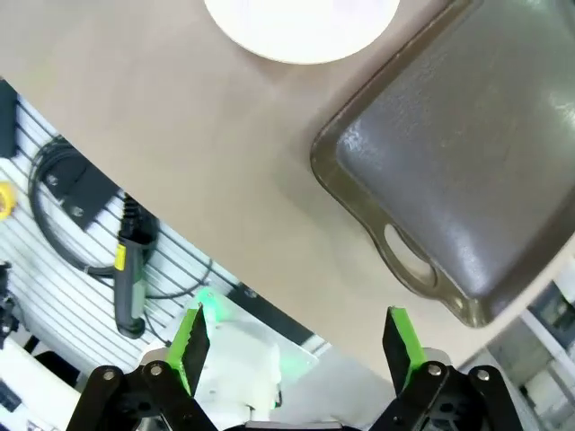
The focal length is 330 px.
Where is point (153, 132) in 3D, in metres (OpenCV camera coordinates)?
(-0.112, -0.075, 0.249)

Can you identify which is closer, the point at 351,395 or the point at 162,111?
the point at 162,111

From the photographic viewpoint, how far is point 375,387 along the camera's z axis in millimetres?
1525

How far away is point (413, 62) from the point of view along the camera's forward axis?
22.9cm

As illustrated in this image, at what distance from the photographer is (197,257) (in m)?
0.458

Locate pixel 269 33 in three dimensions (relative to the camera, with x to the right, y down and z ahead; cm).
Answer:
(-0.9, -8.7, 13.2)

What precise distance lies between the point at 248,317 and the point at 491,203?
37.5 centimetres

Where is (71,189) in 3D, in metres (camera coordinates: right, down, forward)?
(-0.310, -0.048, 0.393)

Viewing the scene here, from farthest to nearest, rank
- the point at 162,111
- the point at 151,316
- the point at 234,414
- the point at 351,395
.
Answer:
the point at 351,395
the point at 151,316
the point at 234,414
the point at 162,111

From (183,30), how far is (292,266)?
0.745ft

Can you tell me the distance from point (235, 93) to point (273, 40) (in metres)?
0.113

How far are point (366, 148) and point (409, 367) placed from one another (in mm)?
198

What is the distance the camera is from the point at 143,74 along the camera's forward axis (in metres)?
0.229

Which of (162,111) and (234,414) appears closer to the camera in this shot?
(162,111)

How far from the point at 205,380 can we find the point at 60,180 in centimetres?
35.1

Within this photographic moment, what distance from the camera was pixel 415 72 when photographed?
233 millimetres

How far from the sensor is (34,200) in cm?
40.1

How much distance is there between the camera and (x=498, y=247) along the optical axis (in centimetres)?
29.9

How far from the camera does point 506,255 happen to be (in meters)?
0.303

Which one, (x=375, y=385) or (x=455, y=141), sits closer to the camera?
(x=455, y=141)

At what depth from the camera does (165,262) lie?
18.20 inches

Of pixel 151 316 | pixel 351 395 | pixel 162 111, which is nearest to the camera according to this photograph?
pixel 162 111

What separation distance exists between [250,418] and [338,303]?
0.650 feet
